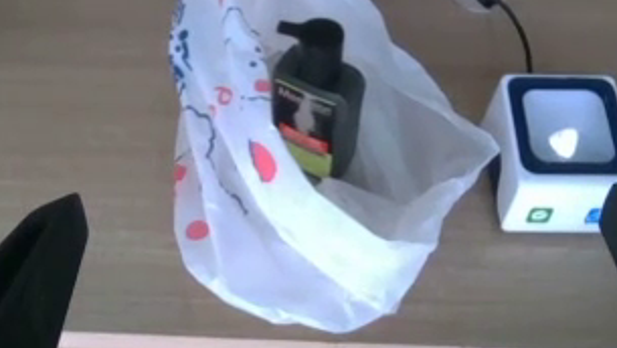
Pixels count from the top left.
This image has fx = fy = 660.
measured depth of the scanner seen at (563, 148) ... 50.0 centimeters
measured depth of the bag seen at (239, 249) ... 43.5 centimeters
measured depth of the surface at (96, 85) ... 59.5 centimeters
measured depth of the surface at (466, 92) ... 61.6 centimeters
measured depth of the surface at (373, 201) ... 50.8 centimeters
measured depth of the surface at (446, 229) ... 51.9 centimeters
